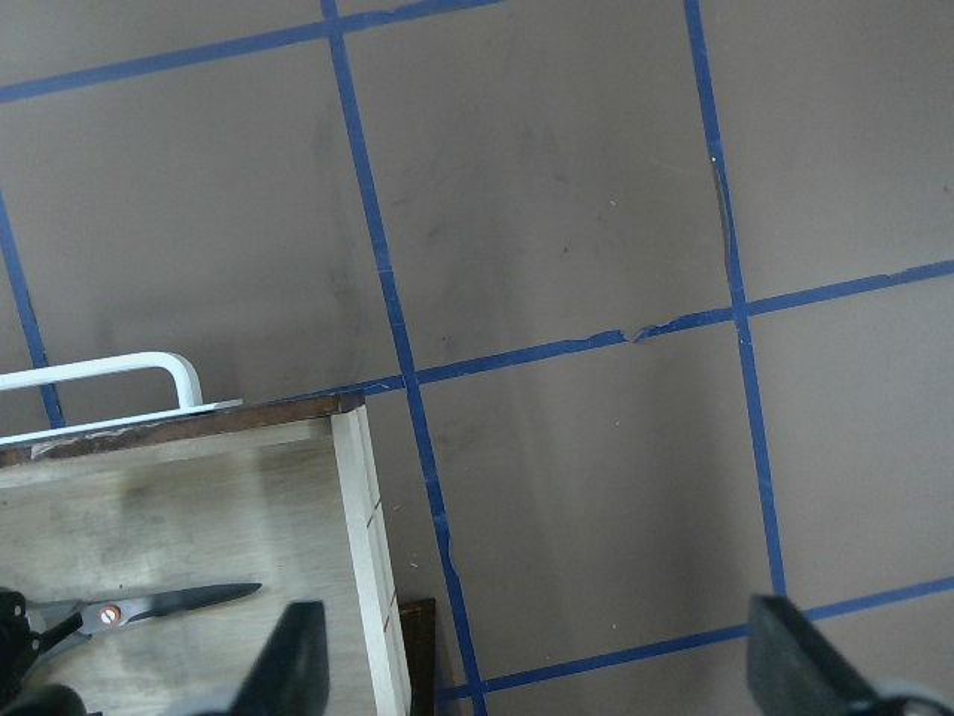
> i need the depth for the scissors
Close to 0.356 meters.
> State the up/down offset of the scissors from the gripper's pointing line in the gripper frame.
I'd say 0.101 meters down.
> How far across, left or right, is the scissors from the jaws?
Approximately 0.243 meters left.
